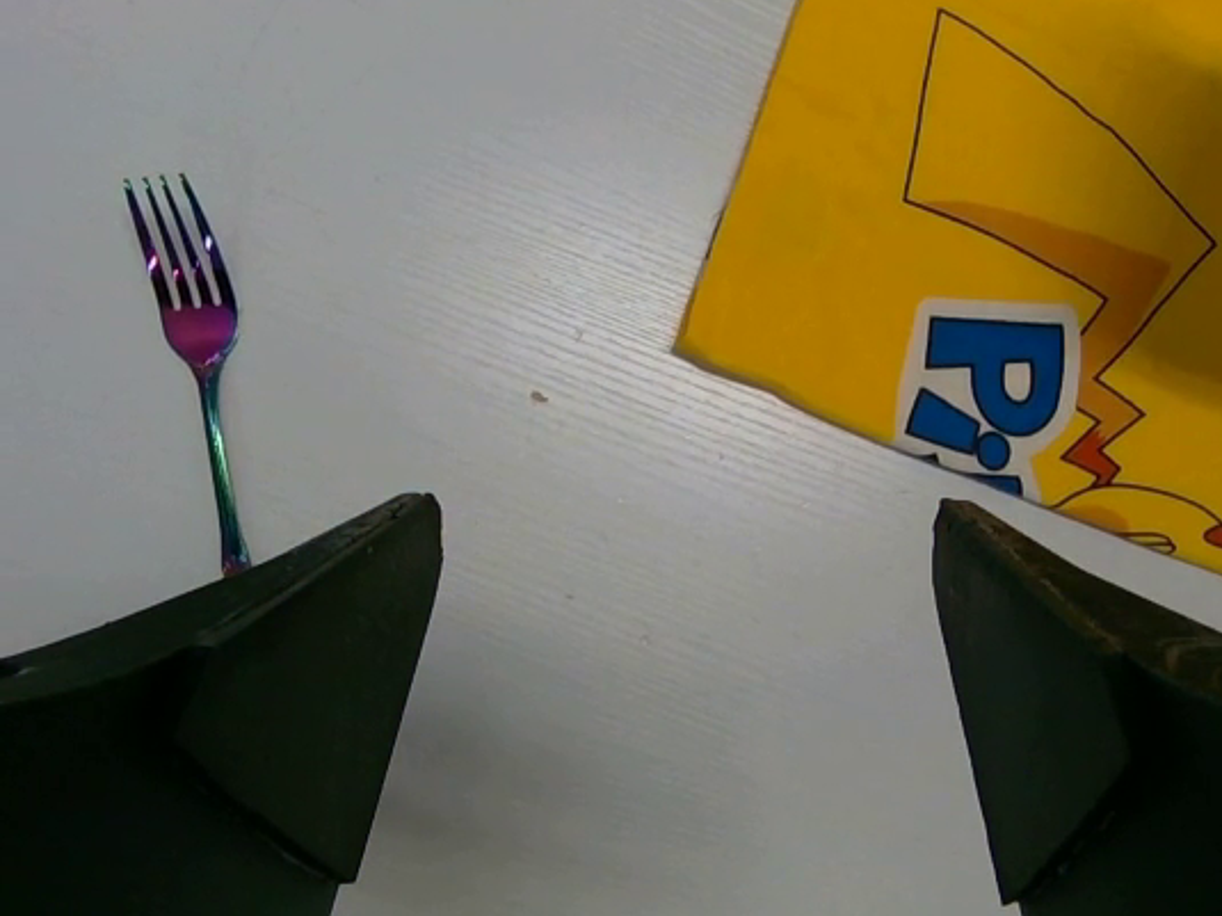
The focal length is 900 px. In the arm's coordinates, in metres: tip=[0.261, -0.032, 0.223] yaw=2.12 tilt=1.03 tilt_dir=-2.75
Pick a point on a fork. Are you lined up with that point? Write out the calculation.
Fork: pixel (199, 311)
Going straight down, the gripper lands at: (573, 524)
Offset right in the image: about -0.140 m
Offset up in the image: about 0.078 m
Image right, in the arm's axes = (cos(yaw), sin(yaw)) = (cos(2.12), sin(2.12)) = (-0.522, 0.853)
Image up, in the arm's axes = (-sin(yaw), cos(yaw)) = (-0.853, -0.522)
Move = offset right * image right + offset up * image up = -0.140 * (-0.522, 0.853) + 0.078 * (-0.853, -0.522) = (0.007, -0.160) m
Goal = tip + move = (0.261, -0.032) + (0.007, -0.160) = (0.268, -0.192) m
Distance to move = sqrt(0.007^2 + (-0.160)^2) = 0.160 m
Lined up (within 0.02 m)? 0.160 >= 0.02, so no
